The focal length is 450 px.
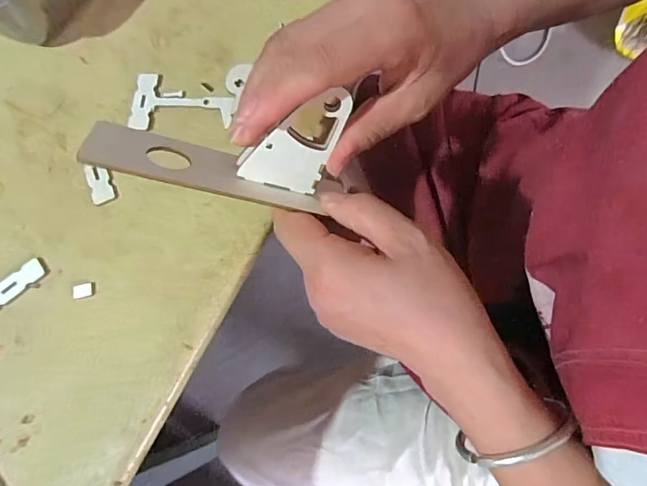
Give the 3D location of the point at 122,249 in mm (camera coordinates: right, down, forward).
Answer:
(-138, 5, 321)

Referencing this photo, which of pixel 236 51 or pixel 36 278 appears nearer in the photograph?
pixel 36 278

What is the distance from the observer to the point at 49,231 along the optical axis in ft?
1.105

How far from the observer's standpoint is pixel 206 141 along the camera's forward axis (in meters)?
0.347

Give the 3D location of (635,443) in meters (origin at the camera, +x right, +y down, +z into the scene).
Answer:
(0.136, 0.087, 0.187)

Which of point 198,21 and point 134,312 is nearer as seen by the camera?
point 134,312

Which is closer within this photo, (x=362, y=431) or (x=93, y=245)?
(x=93, y=245)

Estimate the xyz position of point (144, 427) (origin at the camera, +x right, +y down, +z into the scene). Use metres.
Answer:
(-0.109, 0.114, 0.286)

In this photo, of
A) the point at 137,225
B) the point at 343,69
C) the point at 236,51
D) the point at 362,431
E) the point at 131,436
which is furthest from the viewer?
the point at 362,431

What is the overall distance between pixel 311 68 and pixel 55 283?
0.780 feet

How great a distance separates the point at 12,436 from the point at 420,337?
0.867ft

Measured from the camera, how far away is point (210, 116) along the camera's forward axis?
35.0cm

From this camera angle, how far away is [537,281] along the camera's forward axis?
27.5 cm

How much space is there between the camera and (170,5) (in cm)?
38.4

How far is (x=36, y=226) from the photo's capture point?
1.112 ft

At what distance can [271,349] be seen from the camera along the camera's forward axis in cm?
103.2

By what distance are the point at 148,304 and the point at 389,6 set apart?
23.1cm

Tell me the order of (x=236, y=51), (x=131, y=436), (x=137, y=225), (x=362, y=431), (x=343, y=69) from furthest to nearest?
(x=362, y=431)
(x=236, y=51)
(x=137, y=225)
(x=131, y=436)
(x=343, y=69)

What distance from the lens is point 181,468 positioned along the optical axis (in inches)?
32.26

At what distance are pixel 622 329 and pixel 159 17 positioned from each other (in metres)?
0.401

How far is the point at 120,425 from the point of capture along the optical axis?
287 millimetres

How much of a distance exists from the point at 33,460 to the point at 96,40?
0.315 metres

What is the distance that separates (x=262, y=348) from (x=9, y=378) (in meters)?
0.742
